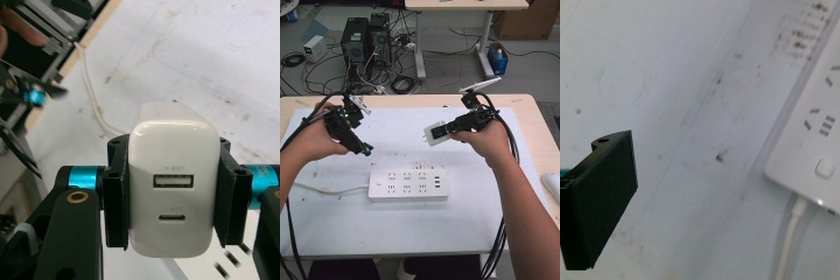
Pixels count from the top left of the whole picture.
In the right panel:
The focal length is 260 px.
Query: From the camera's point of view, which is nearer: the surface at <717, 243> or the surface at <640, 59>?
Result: The surface at <717, 243>.
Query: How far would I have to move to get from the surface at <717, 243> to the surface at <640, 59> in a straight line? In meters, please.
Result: 0.198 m.
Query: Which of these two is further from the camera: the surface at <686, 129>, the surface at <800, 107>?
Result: The surface at <686, 129>.
